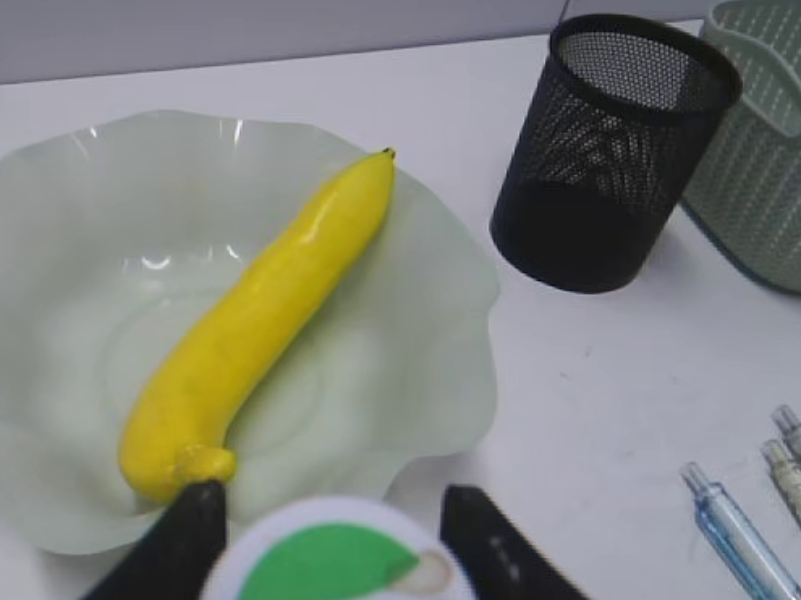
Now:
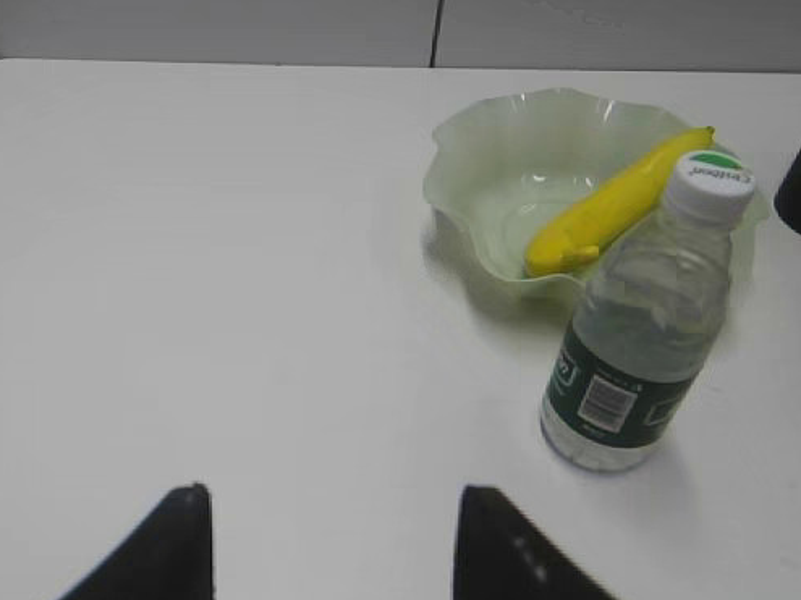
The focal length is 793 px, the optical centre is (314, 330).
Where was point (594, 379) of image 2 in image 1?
out of view
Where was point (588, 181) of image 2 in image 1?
[230, 251]
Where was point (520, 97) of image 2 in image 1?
[89, 134]
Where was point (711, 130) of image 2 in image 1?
[390, 153]
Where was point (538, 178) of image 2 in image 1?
[151, 265]
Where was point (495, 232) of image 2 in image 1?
[88, 377]
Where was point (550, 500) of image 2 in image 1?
out of view
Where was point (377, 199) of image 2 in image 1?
out of view
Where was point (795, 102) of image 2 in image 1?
[485, 78]
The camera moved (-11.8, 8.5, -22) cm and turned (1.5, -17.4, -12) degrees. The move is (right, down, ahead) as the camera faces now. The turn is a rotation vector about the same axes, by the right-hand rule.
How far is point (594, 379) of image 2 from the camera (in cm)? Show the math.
Match in image 1: out of view, so can't triangulate
Depth by eye ~ 36.9 cm
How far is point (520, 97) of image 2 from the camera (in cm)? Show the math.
Match in image 1: (89, 134)
Lens distortion: small
Corrected for the turn = (89, 134) rotated by (-1.5, 17.4, 12) degrees = (376, 145)
Shift in x = 376 - 520 = -144 px
Pixels from centre = 376 - 314 = 62 px
Depth = (focal length * move right - pixels from centre * move ahead) / shift = (793 * (-11.8) - 62 * (-22)) / (-144) = (-9357.4 - (-1364)) / (-144) = -7993.4 / (-144) = 55.5 cm
